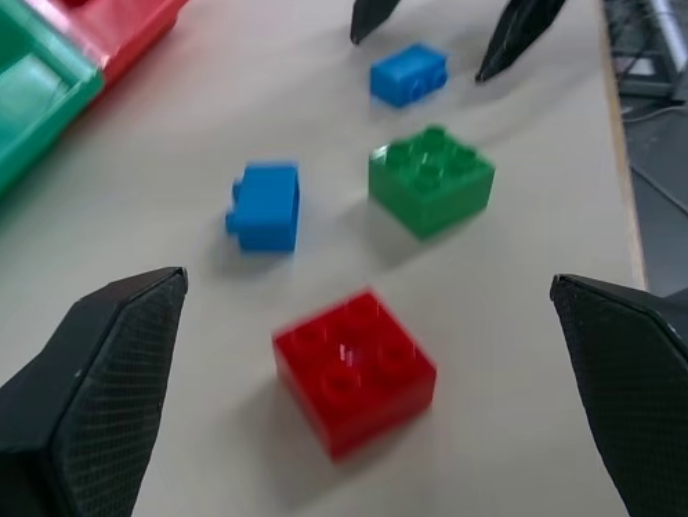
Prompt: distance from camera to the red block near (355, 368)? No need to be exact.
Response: It's 5 inches away.

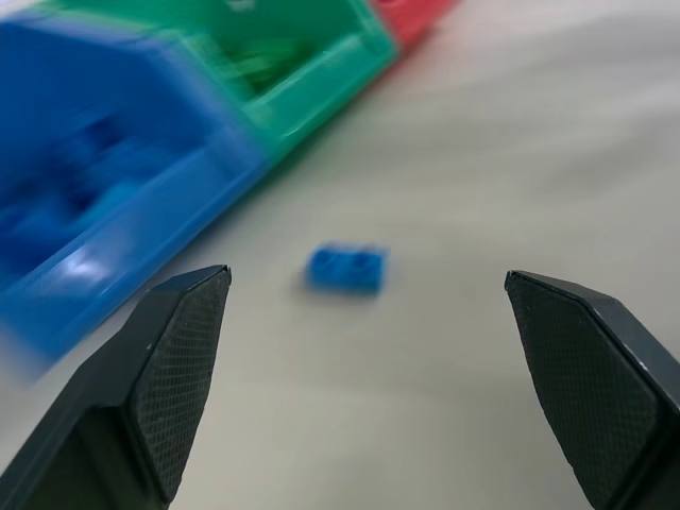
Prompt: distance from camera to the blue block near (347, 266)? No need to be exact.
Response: It's 7 inches away.

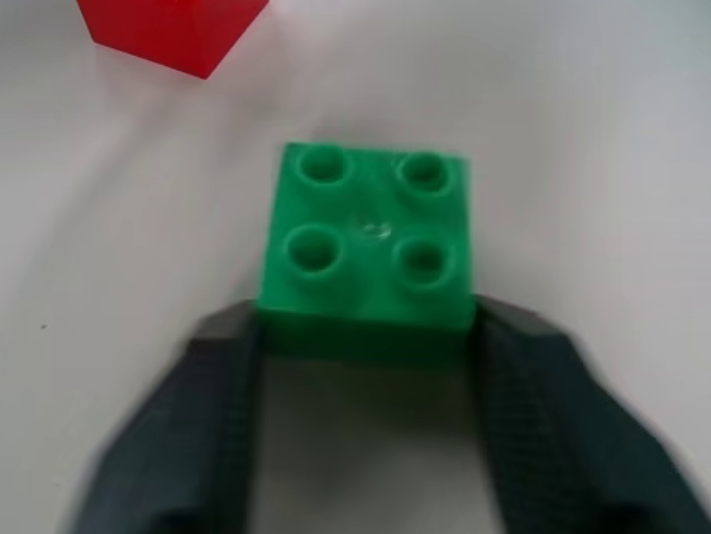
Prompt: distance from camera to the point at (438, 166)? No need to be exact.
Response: It's 4 inches away.

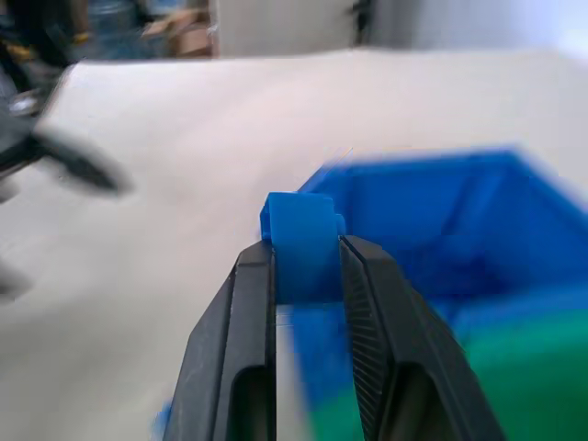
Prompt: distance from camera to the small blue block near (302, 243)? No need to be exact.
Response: It's 4 inches away.

